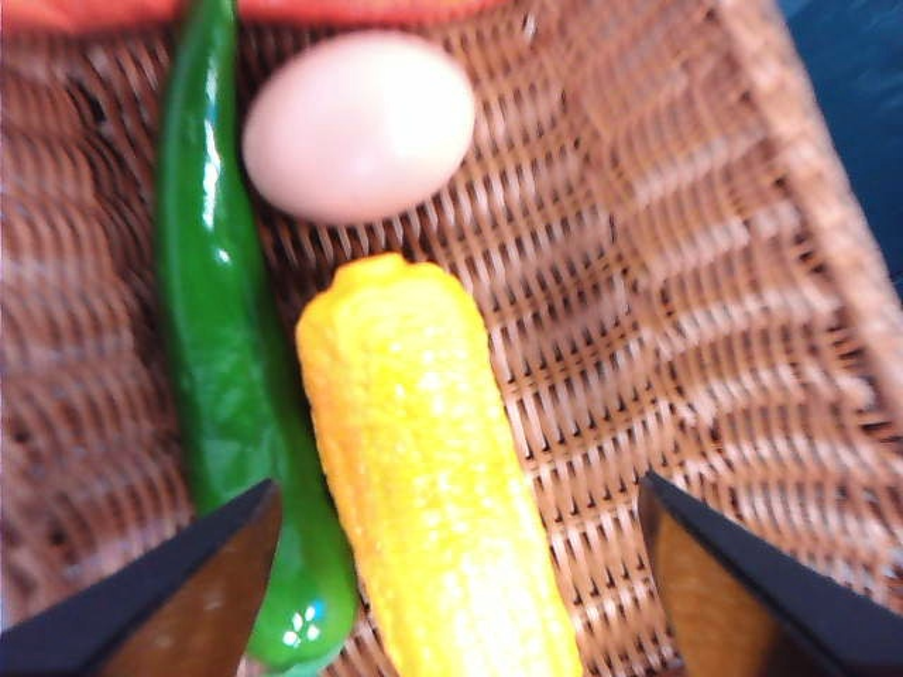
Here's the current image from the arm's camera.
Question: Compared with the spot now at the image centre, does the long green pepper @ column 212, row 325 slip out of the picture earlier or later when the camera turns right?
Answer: earlier

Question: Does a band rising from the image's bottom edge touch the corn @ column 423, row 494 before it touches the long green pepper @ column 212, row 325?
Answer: yes

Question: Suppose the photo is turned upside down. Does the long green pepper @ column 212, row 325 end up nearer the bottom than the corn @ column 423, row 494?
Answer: yes

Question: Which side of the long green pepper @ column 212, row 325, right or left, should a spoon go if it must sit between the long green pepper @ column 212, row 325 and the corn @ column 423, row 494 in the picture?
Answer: right

